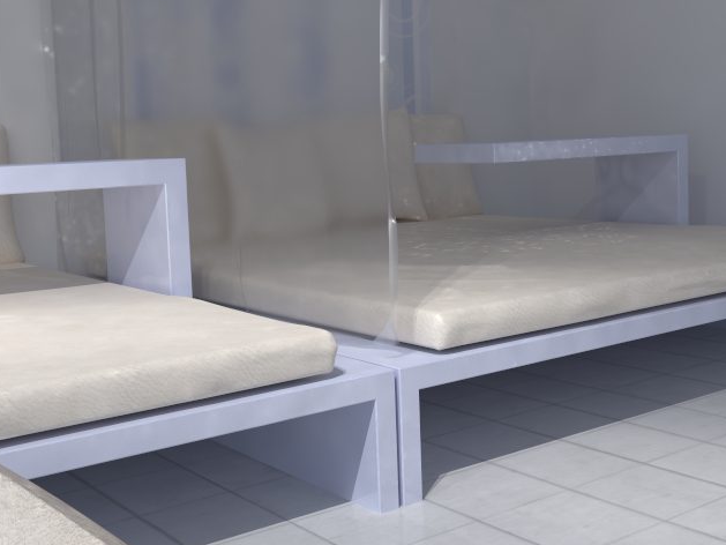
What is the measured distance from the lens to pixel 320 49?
2.26 m

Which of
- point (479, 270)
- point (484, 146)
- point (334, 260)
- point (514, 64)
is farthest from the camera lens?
point (514, 64)

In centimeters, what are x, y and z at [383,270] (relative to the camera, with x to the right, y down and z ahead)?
(5, 0, 224)

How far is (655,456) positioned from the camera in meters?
2.49

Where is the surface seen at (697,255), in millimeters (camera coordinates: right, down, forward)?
(990, -51, 3050)

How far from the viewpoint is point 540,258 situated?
3135 mm

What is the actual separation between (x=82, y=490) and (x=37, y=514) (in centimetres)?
166

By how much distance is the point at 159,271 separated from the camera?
277 cm

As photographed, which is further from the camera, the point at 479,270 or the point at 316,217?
the point at 479,270

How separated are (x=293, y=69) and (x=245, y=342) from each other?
28.5 inches

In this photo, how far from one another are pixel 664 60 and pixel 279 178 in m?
2.68

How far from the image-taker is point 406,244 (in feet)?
11.9

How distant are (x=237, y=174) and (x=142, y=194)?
356 mm

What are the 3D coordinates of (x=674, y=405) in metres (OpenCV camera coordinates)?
(0.88, 0.37, 2.93)

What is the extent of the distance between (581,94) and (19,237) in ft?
8.98

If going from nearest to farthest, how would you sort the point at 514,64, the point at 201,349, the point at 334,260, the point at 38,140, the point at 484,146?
the point at 201,349 < the point at 334,260 < the point at 484,146 < the point at 38,140 < the point at 514,64

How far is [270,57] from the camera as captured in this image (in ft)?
8.04

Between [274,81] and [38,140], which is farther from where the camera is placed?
[38,140]

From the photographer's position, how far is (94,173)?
2.57 m

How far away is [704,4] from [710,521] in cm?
292

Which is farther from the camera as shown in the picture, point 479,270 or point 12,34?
point 12,34

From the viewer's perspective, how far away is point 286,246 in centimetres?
244

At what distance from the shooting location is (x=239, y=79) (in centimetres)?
255
